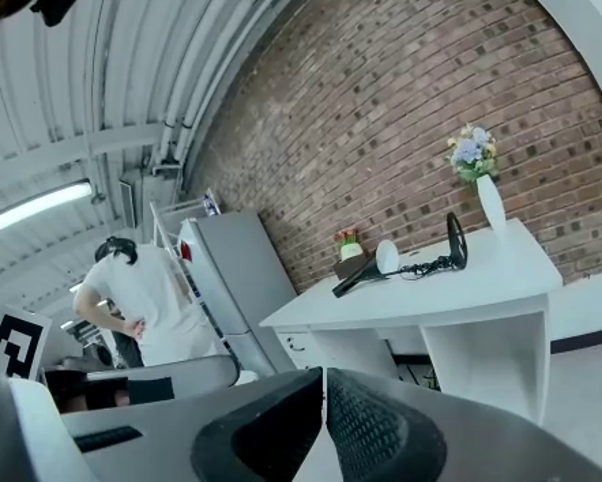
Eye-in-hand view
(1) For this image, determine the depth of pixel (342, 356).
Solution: 0.87m
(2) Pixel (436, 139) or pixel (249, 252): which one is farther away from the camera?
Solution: pixel (249, 252)
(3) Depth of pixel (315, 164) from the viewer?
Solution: 1.21m
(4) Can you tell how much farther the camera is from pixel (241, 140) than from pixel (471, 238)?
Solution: 0.95m
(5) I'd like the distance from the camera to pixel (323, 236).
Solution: 1.32m
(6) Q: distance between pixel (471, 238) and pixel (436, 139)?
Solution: 0.45m
